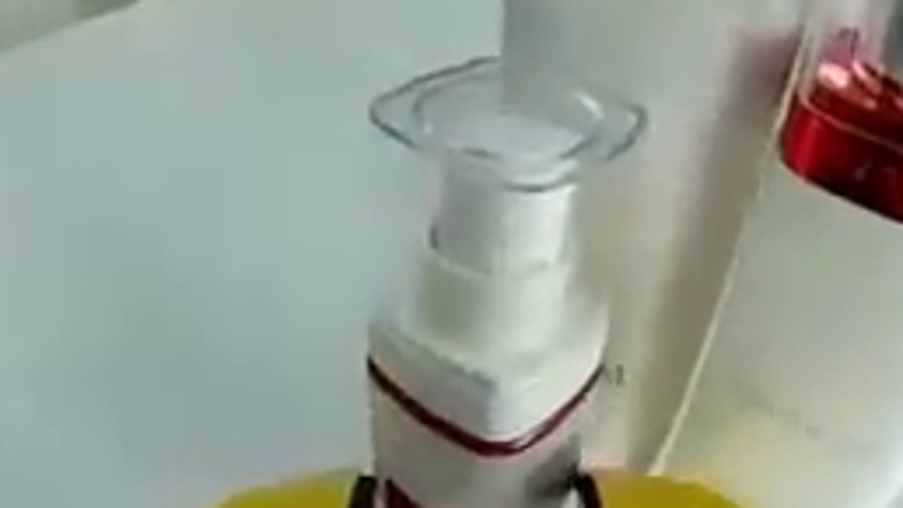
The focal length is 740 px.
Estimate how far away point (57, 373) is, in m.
0.192
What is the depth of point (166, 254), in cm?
24.8
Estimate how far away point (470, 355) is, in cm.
9.2
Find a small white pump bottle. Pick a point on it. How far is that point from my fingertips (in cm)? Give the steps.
Where the fingertips would meet: pixel (536, 456), depth ≈ 12.8 cm
Small white pump bottle: pixel (488, 352), depth ≈ 9.2 cm
Ahead = object depth - fingertip depth = 9.2 - 12.8 = -3.6 cm
Right of the fingertips ≈ -1.0 cm
Down from the fingertips ≈ -3.0 cm
Distance = sqrt(ahead^2 + right^2 + down^2) = sqrt((-3.6)^2 + (-1.0)^2 + (-3.0)^2) = 4.8 cm
